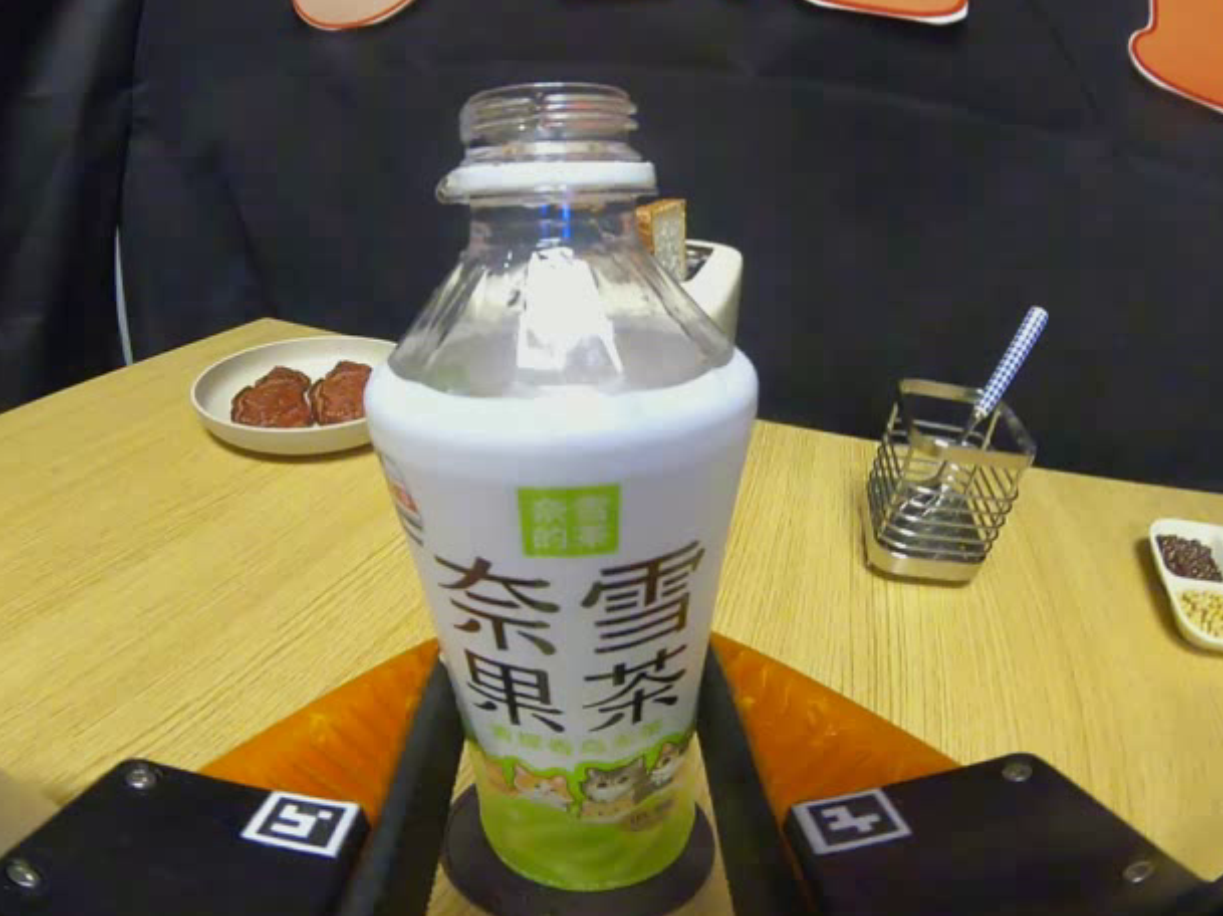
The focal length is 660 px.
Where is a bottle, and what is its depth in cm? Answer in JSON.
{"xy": [561, 386], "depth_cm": 7.9}
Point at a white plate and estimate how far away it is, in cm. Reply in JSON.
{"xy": [320, 352], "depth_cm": 55.7}
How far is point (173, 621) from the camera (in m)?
0.257
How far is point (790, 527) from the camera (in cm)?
32.8
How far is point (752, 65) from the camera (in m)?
0.418
